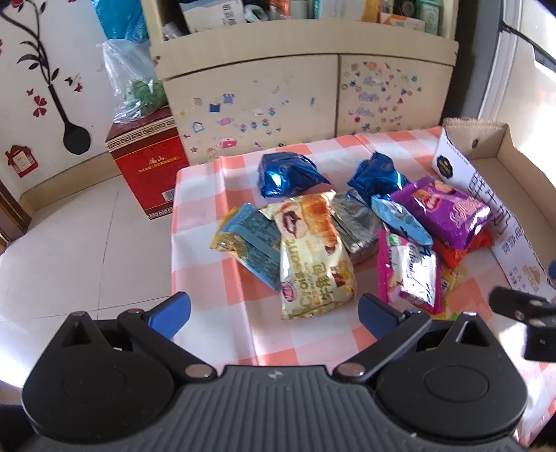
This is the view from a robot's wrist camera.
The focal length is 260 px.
distance from the red carton at (x=149, y=163) to the pink checked tablecloth at (x=205, y=275), in centimetres? -> 44.9
Check which of the red carton at (x=149, y=163) and the pink checked tablecloth at (x=205, y=275) is farther from the camera. -> red carton
the spot at pixel (x=442, y=153) vs the cream cabinet at (x=295, y=101), which is further away -> cream cabinet at (x=295, y=101)
Would the spot at pixel (x=85, y=131) be farther from the viewpoint than the cream croissant pack at (x=313, y=254)? Answer yes or no. -> yes
Need to know if the spot at pixel (x=115, y=243) is further from the camera than the spot at pixel (x=209, y=341). Answer yes or no. -> yes
Which is farther from the spot the photo was taken from, the spot at pixel (x=204, y=68) or the spot at pixel (x=392, y=247)? -> spot at pixel (x=204, y=68)
